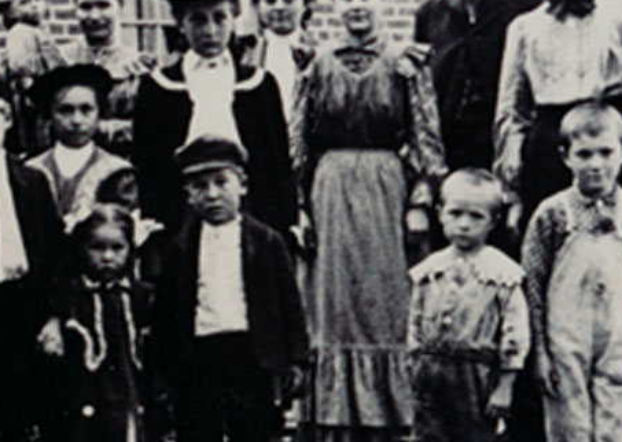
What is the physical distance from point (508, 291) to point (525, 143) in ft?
4.87

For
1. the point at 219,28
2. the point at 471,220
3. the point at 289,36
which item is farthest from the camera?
the point at 289,36

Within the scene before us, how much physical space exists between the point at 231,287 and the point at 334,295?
4.85ft

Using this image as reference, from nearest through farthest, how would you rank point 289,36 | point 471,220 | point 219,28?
point 471,220 → point 219,28 → point 289,36

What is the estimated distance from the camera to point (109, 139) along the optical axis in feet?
20.1

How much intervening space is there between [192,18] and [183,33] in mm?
292

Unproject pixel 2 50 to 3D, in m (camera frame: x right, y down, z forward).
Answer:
(-1.26, -0.70, 6.64)

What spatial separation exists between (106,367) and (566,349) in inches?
54.6

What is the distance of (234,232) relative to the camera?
16.5 ft

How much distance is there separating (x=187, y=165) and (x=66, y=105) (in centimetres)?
57

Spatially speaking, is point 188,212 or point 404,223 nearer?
point 188,212

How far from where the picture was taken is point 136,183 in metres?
5.76

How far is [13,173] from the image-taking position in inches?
195

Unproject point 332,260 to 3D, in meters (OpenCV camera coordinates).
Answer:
(0.09, 0.15, 6.46)

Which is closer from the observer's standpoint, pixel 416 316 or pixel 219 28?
pixel 416 316

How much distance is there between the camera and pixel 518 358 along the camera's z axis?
480cm

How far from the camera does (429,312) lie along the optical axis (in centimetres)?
487

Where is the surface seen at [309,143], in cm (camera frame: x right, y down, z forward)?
(-1, -31, 652)

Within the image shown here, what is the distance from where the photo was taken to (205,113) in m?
5.92

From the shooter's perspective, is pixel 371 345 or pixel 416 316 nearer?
pixel 416 316

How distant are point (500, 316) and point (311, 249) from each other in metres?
1.81

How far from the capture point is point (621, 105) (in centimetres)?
621

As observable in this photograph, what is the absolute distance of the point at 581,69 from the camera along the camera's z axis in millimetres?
6090
